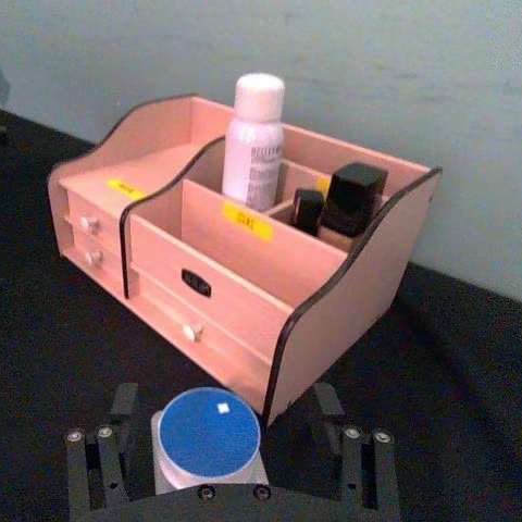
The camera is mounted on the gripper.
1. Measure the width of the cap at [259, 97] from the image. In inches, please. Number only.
1.3
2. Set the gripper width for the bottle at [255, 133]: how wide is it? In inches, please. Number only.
1.7
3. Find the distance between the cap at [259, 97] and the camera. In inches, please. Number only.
11.8
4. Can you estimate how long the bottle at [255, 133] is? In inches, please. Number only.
3.8
